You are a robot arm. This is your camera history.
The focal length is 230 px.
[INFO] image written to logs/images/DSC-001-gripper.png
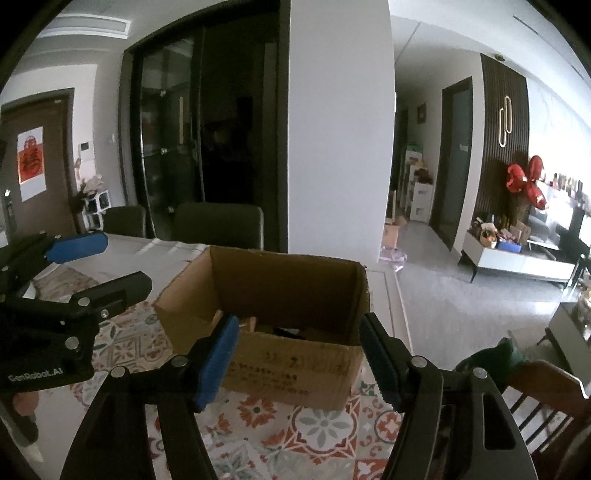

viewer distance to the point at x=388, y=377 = 0.07 m
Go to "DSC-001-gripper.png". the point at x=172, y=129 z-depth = 1.37 m
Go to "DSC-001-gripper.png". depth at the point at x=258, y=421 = 0.24 m
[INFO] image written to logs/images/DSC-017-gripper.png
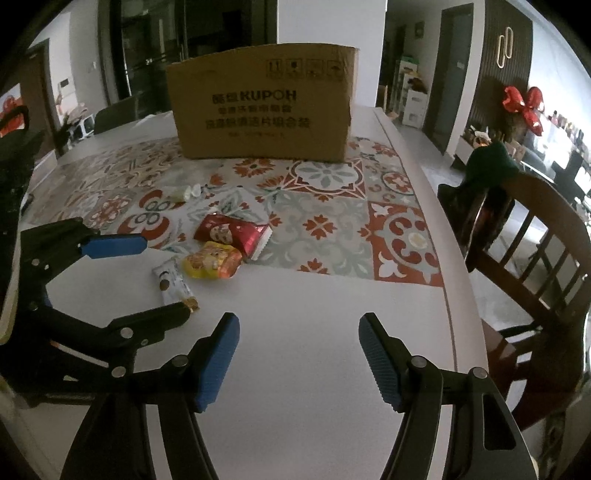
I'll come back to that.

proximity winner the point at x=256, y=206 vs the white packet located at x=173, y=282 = The white packet located at x=173, y=282
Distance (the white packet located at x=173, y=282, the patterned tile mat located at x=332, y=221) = 0.14 m
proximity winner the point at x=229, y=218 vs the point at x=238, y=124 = The point at x=229, y=218
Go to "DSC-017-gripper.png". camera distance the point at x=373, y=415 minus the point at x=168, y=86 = -0.09 m
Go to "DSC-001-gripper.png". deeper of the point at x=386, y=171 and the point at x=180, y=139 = The point at x=180, y=139
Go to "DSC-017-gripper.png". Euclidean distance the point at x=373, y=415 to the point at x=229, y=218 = 0.17 m
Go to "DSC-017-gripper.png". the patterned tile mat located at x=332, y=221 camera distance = 0.20 m
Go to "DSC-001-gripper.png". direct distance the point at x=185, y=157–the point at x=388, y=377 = 1.83 m
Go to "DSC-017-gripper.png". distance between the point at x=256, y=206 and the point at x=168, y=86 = 0.21 m
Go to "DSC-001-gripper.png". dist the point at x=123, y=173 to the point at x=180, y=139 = 0.68 m
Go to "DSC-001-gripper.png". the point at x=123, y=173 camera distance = 1.49 m
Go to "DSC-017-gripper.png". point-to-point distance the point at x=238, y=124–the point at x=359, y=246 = 0.20 m
